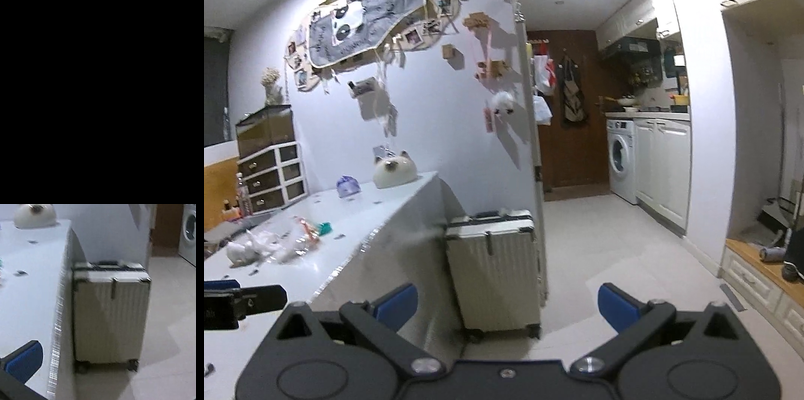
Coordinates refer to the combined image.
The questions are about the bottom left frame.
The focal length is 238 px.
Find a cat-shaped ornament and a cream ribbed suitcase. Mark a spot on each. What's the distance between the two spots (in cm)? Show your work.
Cat-shaped ornament: at (36, 215), depth ≈ 85.7 cm
Cream ribbed suitcase: at (110, 316), depth ≈ 108.7 cm
Offset across the image ≈ 50.5 cm
Depth offset = 108.7 - 85.7 = 23.0 cm
Distance = √(offset across the image² + depth offset²) = √(50.5² + 23.0²) = 55.5 cm
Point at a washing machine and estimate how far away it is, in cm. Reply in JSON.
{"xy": [193, 232], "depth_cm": 280.0}
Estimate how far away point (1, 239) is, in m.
0.73
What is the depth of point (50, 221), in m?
0.90
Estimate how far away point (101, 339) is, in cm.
113.7
